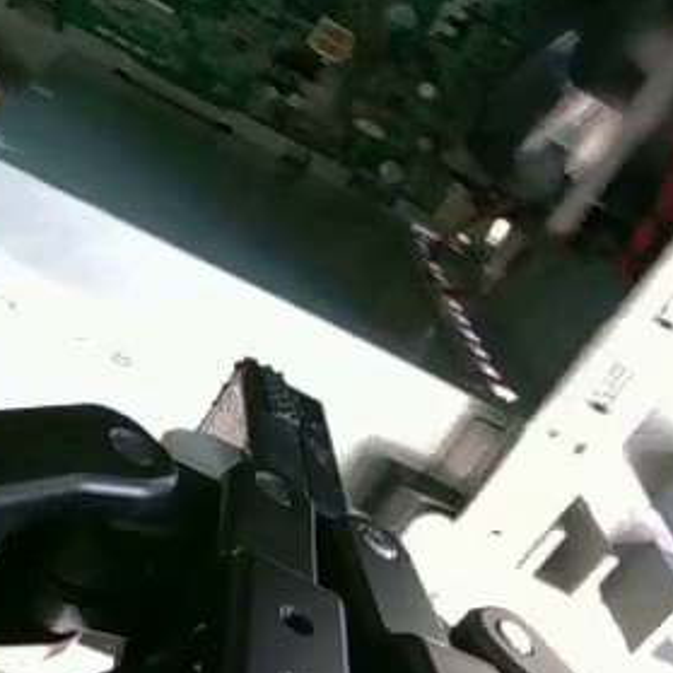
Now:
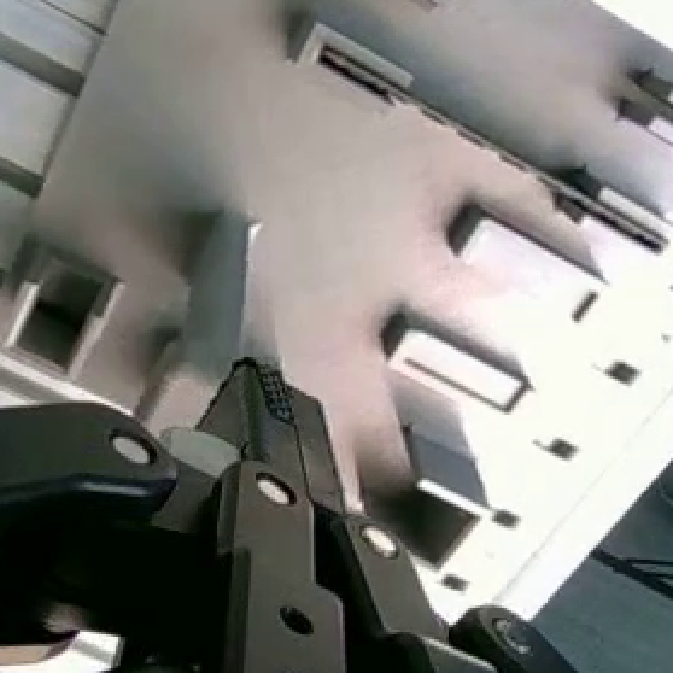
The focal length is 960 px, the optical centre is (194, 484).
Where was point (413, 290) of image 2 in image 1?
out of view
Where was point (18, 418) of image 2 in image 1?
on the gripper
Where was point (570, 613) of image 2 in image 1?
out of view
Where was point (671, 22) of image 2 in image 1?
out of view
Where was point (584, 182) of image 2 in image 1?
out of view
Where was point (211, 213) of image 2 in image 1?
out of view
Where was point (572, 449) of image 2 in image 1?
out of view
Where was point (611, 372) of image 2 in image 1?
out of view
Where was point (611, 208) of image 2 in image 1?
out of view
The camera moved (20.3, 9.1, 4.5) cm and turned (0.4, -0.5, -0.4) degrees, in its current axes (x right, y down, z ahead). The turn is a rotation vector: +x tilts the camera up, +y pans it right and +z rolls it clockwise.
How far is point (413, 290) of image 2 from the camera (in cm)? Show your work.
Match in image 1: out of view, so can't triangulate
Estimated depth ≈ 36.1 cm
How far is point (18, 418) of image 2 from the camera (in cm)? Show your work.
Match in image 1: it moves with the camera, so can't triangulate
Estimated depth ≈ 11.2 cm
